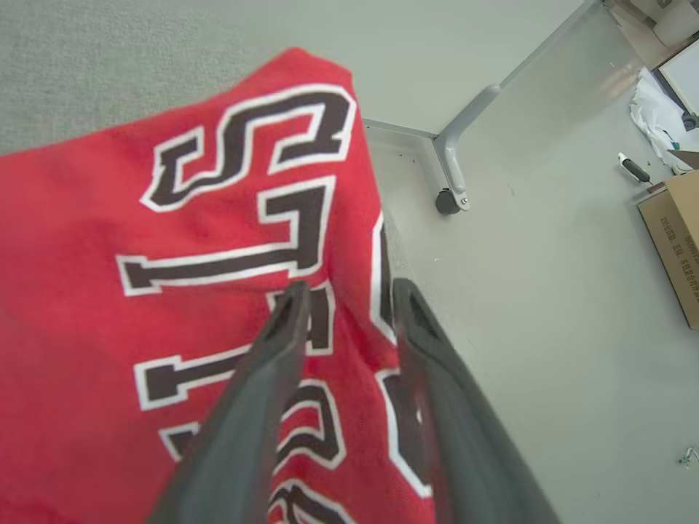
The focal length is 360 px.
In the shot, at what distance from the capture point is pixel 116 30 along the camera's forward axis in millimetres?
210

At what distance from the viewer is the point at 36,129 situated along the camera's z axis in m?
0.160

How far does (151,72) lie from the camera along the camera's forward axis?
0.209 m

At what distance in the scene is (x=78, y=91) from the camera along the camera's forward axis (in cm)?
17.9

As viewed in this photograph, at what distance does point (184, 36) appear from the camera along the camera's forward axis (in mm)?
238

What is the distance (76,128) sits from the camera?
0.558 ft

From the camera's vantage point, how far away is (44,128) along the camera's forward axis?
0.531 feet

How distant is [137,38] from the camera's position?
216mm
